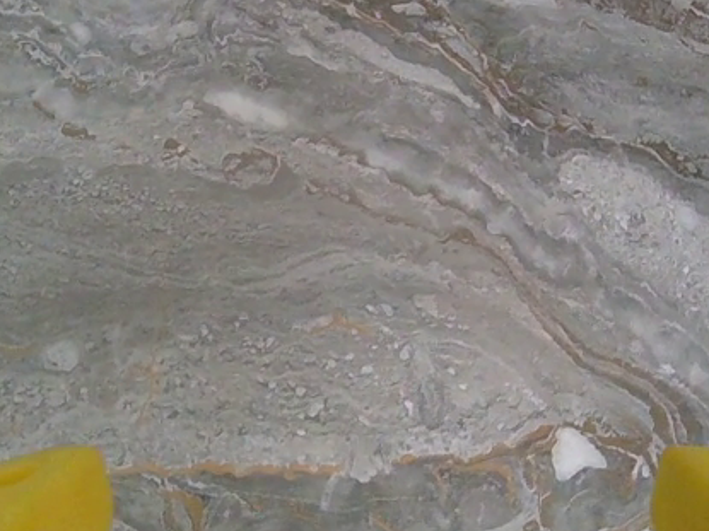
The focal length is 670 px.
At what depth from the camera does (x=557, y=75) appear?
310 millimetres

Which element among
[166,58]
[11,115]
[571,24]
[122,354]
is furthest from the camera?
[571,24]

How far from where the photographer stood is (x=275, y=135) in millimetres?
261

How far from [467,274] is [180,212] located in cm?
11.0

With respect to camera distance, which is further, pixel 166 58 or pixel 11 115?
pixel 166 58

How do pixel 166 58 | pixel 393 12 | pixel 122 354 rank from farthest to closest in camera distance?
pixel 393 12, pixel 166 58, pixel 122 354

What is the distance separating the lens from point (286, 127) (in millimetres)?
263

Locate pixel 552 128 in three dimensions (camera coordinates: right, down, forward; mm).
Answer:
(89, -62, 297)

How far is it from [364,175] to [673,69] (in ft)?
0.605

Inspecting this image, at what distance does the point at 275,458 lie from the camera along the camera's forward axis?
218 millimetres

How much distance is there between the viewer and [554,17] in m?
0.324

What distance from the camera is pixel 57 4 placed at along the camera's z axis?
259mm

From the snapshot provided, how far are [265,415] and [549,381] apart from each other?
10.6 cm

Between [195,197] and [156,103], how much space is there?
0.042m

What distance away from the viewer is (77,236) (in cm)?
22.8

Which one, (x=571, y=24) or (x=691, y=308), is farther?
(x=571, y=24)

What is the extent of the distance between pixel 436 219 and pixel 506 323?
49 millimetres

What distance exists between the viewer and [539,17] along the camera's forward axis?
32.2 centimetres

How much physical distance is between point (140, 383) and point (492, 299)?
5.12 inches

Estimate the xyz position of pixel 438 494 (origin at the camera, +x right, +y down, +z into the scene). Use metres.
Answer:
(0.028, 0.076, 0.226)

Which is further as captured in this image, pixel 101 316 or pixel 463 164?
pixel 463 164

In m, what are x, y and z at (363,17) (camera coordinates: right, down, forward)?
(0.004, -0.111, 0.294)

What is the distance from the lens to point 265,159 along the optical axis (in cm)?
25.6
